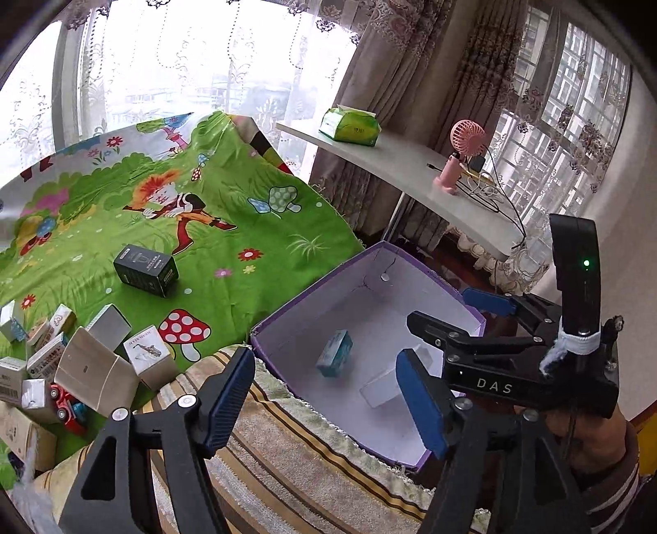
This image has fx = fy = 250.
The distance separating the surface at <400, 177> and the surface at <506, 380> is roughly 48 centimeters.
From the camera's viewpoint, the farther of the surface at <400, 177> and the surface at <499, 176> is the surface at <499, 176>.
The depth of the surface at <196, 295> is 29 centimeters.
As far as I can tell, the surface at <273, 431> is 15 centimeters from the camera.
The estimated depth of the surface at <506, 380> from the camera is 10 centimeters.
Of the two, the surface at <267, 125> and the surface at <161, 219>, the farther is the surface at <267, 125>.
The surface at <196, 295> and the surface at <267, 125> are 67 centimeters apart.
The estimated distance from the surface at <273, 431> to the surface at <161, 219> is 39 centimeters.
